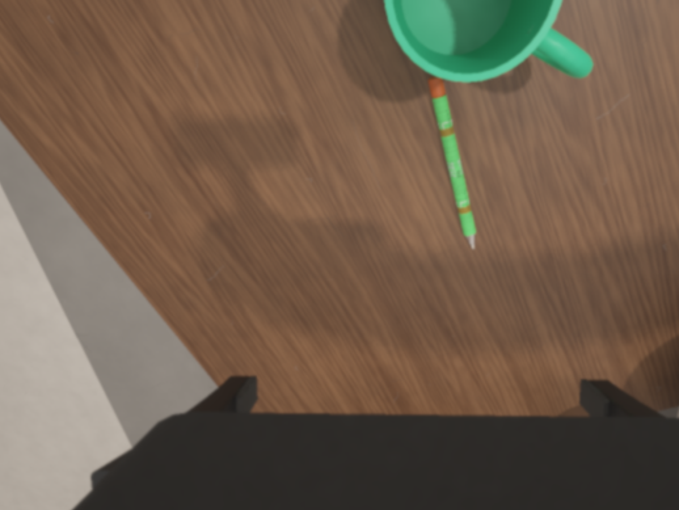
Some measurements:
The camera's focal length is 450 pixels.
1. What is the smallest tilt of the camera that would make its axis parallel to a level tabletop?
60°
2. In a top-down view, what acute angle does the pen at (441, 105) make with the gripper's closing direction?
74°
